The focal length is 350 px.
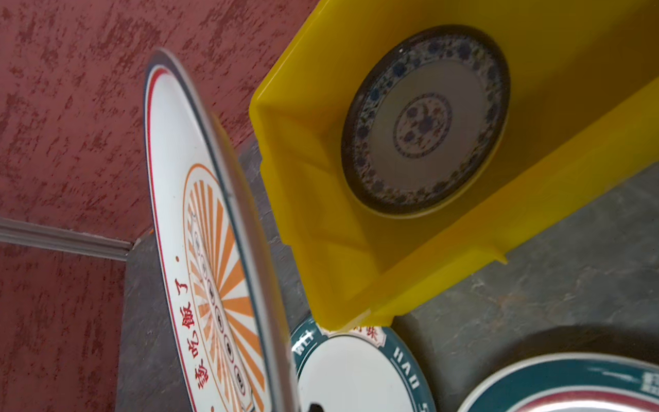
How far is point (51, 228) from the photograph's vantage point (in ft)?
2.29

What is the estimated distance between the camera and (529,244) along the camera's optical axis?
257 millimetres

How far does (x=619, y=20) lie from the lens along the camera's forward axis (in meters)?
0.26

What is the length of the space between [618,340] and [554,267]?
4.9cm

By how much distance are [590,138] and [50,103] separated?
0.56 metres

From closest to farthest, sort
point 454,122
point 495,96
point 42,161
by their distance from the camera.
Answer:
point 495,96 → point 454,122 → point 42,161

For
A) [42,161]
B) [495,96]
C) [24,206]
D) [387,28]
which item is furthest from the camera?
[24,206]

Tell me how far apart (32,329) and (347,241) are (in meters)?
0.72

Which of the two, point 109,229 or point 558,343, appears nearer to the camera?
point 558,343

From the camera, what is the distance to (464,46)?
0.971 ft

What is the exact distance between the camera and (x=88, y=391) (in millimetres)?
651

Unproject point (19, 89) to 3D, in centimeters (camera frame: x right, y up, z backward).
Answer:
(-39.2, 13.8, -40.2)

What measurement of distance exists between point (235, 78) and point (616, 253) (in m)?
0.42

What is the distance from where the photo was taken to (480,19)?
0.32 m

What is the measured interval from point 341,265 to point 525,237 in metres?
0.13

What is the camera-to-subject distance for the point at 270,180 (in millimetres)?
304

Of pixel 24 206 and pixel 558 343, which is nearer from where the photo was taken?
pixel 558 343

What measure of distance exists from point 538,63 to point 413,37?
99 mm

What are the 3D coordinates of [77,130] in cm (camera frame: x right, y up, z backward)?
(-37.3, 10.4, -47.9)

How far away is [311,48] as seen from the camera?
0.33 meters

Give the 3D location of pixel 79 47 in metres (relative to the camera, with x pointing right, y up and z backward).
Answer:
(-0.287, 0.170, -0.376)

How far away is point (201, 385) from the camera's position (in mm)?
179

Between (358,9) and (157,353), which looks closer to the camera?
(358,9)
